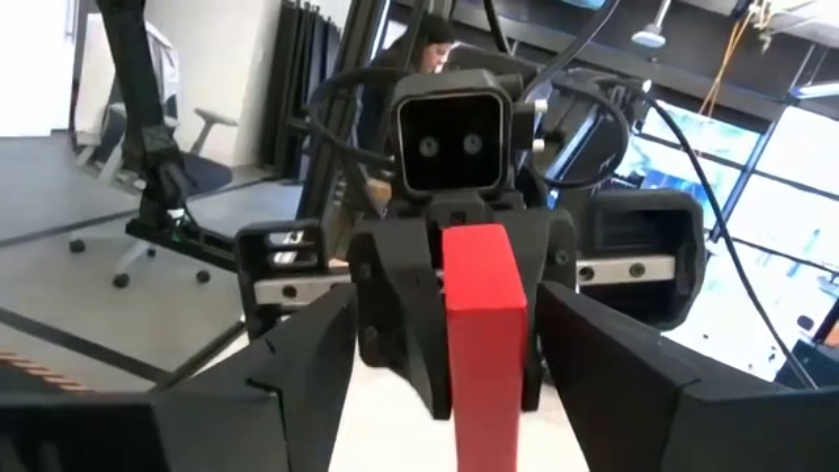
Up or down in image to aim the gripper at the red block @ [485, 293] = up
